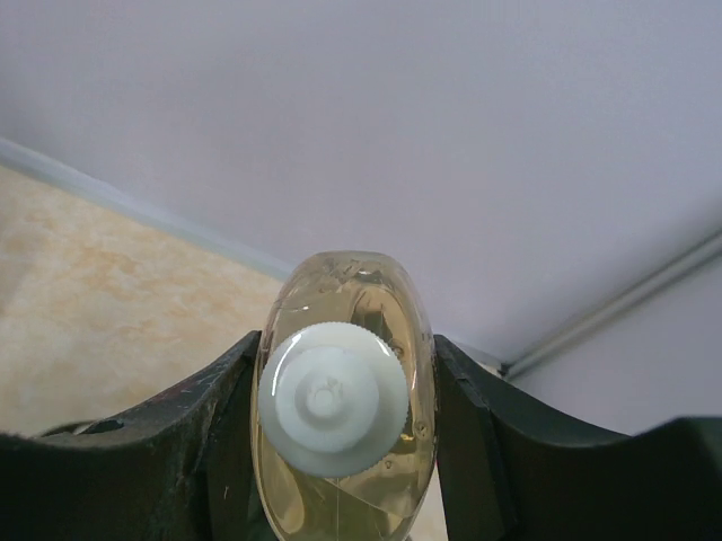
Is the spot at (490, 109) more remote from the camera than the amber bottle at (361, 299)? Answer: yes
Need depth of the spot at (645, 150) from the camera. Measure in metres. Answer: about 0.495 metres
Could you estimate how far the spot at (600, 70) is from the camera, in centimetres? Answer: about 44.4 centimetres
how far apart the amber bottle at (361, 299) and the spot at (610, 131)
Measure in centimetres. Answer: about 49.0 centimetres
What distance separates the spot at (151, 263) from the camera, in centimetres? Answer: about 65.1 centimetres
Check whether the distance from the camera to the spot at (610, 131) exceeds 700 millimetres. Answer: no
